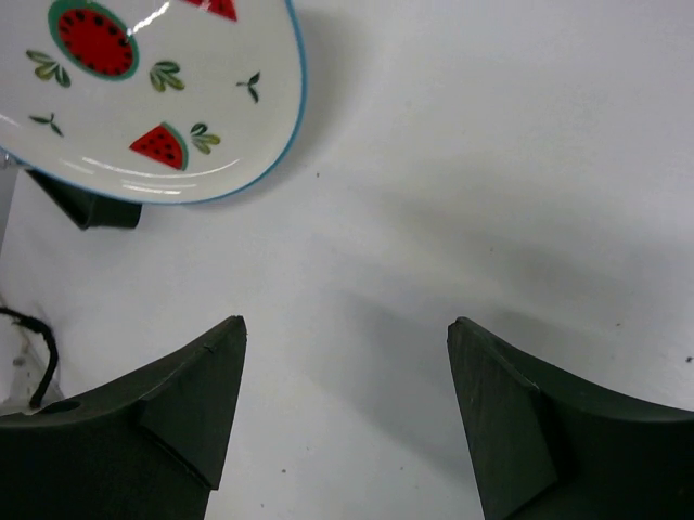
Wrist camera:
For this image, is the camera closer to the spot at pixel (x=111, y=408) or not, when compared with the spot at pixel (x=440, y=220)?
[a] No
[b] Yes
b
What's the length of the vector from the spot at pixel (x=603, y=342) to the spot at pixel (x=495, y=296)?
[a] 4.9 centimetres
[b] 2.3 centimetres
a
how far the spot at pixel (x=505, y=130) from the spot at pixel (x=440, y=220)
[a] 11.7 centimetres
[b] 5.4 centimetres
b
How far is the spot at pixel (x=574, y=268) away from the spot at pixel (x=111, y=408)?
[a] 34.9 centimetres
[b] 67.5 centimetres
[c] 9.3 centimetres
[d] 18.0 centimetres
d
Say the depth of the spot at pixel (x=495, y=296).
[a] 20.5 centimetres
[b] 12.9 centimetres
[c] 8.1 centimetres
a
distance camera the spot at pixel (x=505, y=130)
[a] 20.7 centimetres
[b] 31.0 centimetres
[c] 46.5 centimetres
a
